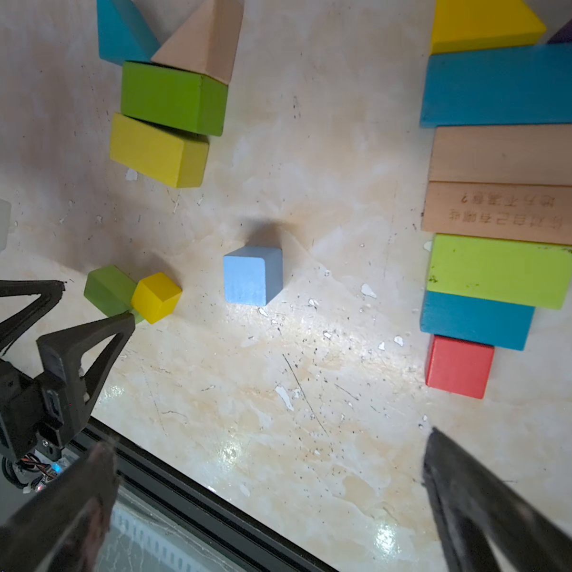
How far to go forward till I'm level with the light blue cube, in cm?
12.0 centimeters
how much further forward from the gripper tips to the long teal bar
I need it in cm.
9.8 centimeters
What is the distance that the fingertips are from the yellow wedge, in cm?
17.6 centimeters
